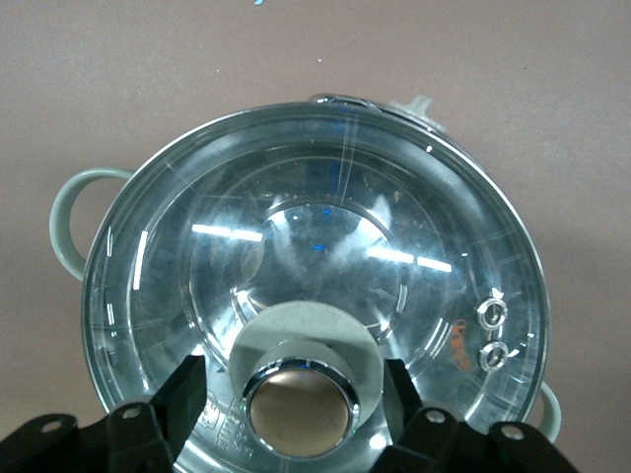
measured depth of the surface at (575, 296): 0.32 metres
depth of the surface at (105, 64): 0.30 metres
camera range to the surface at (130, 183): 0.18 metres
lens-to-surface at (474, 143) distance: 0.30 metres
